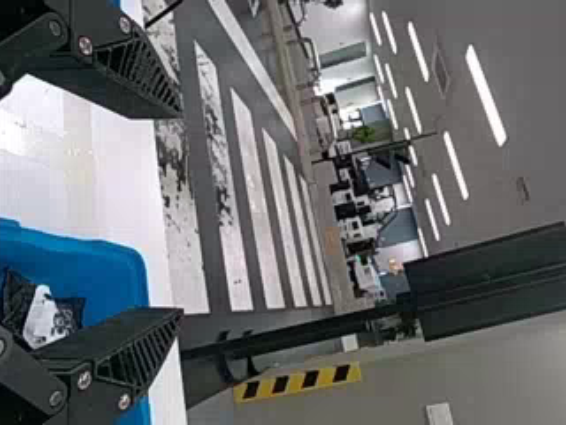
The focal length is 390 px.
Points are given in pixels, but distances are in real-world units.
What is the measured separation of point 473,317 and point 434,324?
161 millimetres

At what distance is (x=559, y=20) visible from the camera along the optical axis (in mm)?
2565

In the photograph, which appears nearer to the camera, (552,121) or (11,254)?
(11,254)

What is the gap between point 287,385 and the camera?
7.479ft

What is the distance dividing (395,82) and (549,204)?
5633 millimetres

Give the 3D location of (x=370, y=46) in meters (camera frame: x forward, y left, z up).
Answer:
(8.679, -2.032, 3.825)

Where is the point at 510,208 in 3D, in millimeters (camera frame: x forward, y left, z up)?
(4445, -2779, 54)

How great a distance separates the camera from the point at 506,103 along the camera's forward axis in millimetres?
3841

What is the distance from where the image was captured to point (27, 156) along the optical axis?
1.503 feet

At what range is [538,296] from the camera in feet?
4.767

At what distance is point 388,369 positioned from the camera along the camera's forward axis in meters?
2.137

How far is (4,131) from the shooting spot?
44.1 cm

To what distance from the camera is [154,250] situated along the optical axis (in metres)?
0.650

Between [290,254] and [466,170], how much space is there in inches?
133.37

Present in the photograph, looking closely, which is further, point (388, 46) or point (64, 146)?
point (388, 46)

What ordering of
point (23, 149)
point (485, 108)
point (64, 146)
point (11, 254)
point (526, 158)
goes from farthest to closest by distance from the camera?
point (485, 108) > point (526, 158) > point (64, 146) > point (23, 149) > point (11, 254)

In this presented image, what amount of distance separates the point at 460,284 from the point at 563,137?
7.477 feet

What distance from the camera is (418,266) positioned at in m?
1.611

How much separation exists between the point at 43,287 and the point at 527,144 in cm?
420.0

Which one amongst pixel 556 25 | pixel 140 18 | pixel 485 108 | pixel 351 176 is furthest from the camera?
pixel 351 176

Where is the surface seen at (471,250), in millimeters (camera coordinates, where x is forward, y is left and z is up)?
(1568, -803, -162)

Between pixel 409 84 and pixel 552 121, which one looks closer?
pixel 552 121

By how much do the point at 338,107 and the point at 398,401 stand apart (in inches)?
312.60
